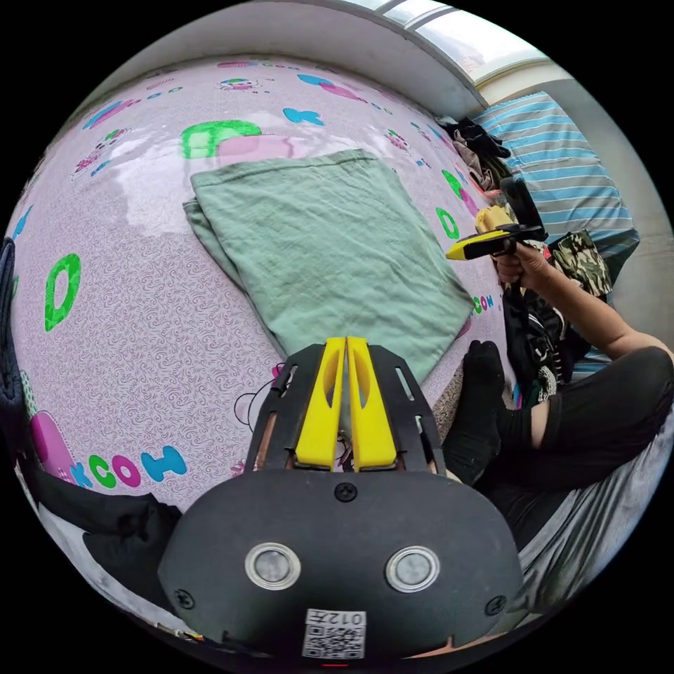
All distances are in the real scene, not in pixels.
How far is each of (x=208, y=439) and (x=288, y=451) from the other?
143 mm

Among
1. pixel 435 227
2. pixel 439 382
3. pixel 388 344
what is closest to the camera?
pixel 388 344

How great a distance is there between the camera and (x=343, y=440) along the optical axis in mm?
209

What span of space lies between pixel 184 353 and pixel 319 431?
0.15 m

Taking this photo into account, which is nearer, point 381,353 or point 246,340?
point 381,353

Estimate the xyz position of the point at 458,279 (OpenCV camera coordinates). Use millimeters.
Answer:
(235, -124, 334)

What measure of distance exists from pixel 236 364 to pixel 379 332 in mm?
158

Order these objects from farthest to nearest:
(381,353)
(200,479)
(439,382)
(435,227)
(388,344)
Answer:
(435,227)
(439,382)
(388,344)
(200,479)
(381,353)

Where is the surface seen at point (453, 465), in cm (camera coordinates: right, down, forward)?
(16.6, 17.6, 22.5)

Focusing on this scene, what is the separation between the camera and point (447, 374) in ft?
0.98

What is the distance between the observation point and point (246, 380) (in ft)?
0.56

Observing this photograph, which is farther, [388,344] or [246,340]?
[388,344]

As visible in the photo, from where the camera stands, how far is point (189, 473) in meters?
0.13

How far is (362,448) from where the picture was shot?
0.07m

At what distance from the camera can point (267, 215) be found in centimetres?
18.0

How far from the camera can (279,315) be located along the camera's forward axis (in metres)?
0.18

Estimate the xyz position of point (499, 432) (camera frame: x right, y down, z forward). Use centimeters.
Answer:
(29.2, 16.2, 26.5)

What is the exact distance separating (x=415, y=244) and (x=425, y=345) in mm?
154

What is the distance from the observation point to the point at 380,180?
0.871 feet

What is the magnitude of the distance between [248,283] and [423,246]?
0.26 metres

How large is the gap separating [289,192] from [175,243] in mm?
142

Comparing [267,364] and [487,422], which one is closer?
[267,364]

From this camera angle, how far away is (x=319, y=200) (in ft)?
0.70
